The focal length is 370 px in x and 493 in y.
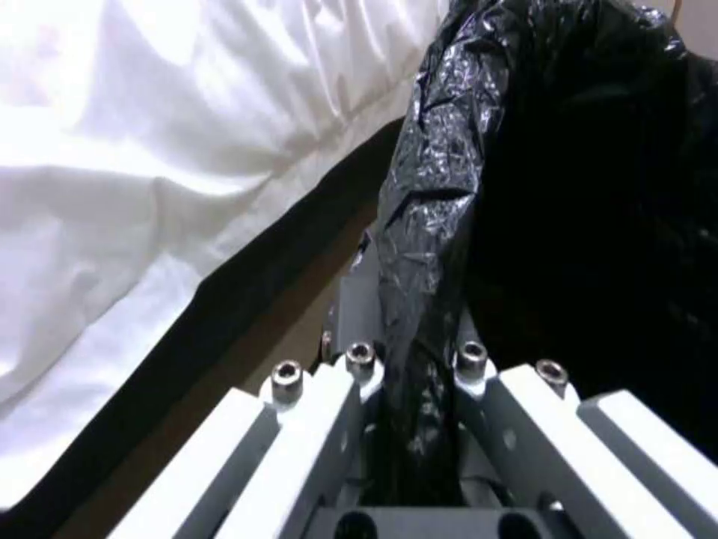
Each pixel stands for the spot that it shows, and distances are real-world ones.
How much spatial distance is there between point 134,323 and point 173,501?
0.715ft

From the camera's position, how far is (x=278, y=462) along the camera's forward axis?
6.9 cm

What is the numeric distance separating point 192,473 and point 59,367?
203 mm

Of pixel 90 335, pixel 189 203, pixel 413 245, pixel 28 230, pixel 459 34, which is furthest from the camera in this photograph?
pixel 189 203

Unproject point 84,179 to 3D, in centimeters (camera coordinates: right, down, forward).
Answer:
(-16.3, -4.1, 21.5)

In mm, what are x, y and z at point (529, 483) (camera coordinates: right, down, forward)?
(35, 33, 77)

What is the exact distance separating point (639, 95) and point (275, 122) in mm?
288

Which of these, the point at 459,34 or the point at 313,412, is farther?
the point at 459,34

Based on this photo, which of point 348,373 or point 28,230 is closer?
point 348,373

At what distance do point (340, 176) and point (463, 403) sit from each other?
446mm

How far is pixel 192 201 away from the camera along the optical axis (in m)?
0.284

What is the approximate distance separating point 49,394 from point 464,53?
24.9 cm

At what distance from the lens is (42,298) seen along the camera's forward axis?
0.200 m

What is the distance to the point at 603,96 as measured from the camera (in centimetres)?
15.9

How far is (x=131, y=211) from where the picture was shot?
0.793 feet

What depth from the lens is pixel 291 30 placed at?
0.356 metres

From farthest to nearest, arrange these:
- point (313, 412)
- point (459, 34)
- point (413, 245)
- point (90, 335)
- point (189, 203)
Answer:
point (189, 203)
point (90, 335)
point (459, 34)
point (413, 245)
point (313, 412)

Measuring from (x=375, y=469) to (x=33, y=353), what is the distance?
0.206 metres

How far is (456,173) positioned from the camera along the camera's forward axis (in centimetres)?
11.5

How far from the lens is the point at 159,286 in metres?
0.264

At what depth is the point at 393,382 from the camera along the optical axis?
97 mm

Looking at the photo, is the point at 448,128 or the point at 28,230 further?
the point at 28,230

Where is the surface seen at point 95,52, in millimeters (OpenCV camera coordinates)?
(-165, -102, 226)
